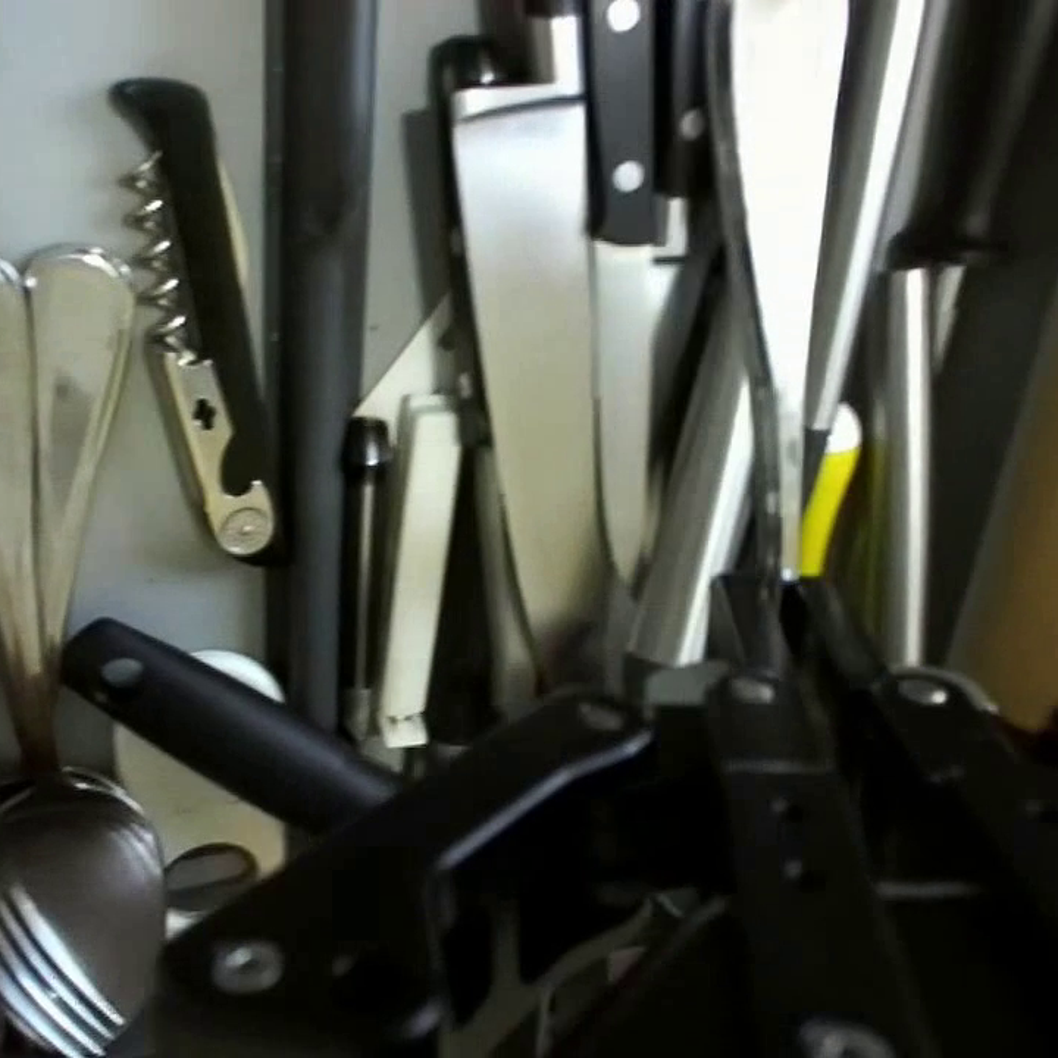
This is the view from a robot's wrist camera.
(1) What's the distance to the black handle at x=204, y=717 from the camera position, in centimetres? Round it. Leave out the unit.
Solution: 30
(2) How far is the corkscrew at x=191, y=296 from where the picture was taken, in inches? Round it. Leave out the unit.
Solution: 10
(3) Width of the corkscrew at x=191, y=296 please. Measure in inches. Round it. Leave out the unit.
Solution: 1
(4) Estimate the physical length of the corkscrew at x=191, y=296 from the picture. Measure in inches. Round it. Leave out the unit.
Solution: 5
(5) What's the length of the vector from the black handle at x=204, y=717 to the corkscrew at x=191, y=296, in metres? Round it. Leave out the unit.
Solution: 0.11
